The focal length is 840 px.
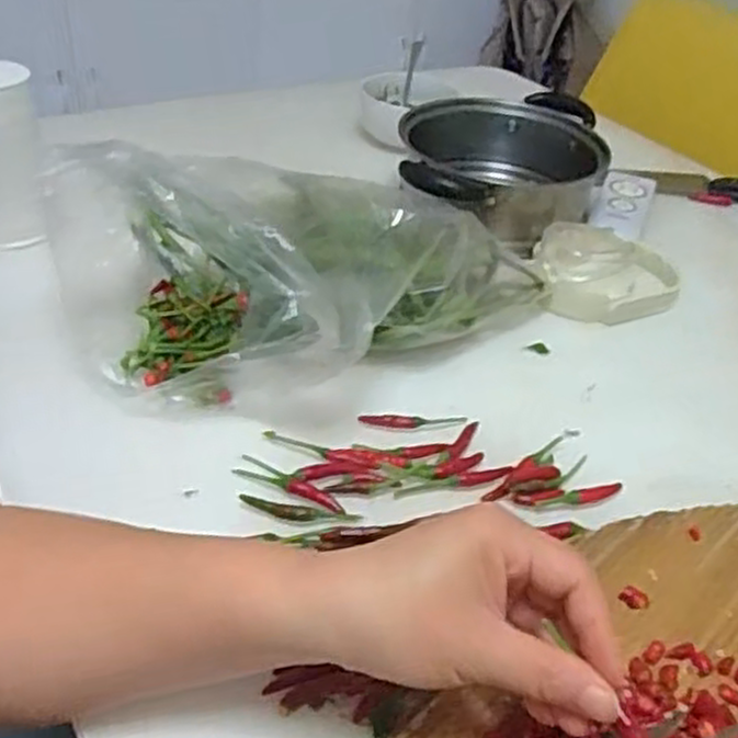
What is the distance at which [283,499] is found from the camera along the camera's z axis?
497mm

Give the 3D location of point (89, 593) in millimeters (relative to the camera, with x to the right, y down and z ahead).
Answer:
(-118, 95, 362)

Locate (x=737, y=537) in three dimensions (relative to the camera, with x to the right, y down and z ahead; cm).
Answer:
(21.6, 9.9, 48.6)

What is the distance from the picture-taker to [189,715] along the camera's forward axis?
397 mm

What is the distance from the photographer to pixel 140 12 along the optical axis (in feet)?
5.448

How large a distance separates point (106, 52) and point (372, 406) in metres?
1.427

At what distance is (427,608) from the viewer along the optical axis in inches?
12.79

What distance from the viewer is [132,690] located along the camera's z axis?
1.192 ft

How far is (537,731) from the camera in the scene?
37.7 cm

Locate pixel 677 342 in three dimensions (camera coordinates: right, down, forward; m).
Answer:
(0.250, -0.021, 0.670)

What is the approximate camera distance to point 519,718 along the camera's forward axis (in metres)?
0.387

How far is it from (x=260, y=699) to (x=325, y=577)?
103 mm

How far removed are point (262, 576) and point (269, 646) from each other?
1.08 inches

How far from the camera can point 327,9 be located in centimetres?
176.9

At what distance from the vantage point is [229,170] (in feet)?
2.049

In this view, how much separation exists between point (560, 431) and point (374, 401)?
127 mm
